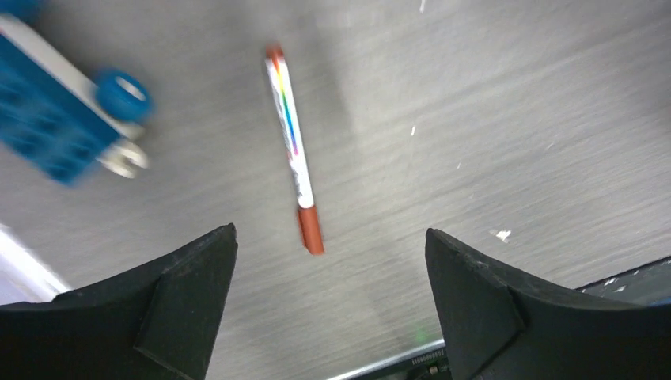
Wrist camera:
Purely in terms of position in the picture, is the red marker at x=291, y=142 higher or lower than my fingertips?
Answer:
Higher
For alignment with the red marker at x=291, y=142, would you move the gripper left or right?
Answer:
Left
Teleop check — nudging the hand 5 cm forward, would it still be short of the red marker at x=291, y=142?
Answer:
Yes
